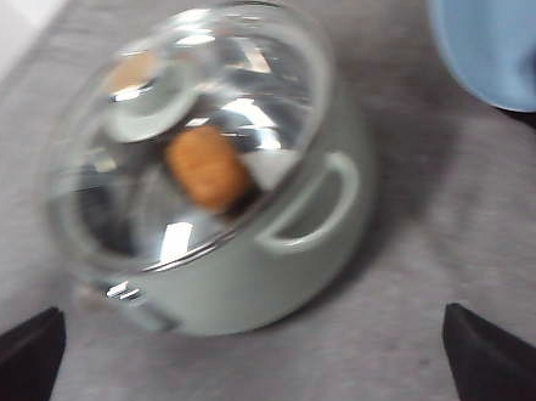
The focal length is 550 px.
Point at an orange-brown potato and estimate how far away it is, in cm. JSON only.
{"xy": [208, 168], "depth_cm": 42.6}
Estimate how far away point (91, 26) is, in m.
0.853
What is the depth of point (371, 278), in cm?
42.4
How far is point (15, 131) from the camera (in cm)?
77.9
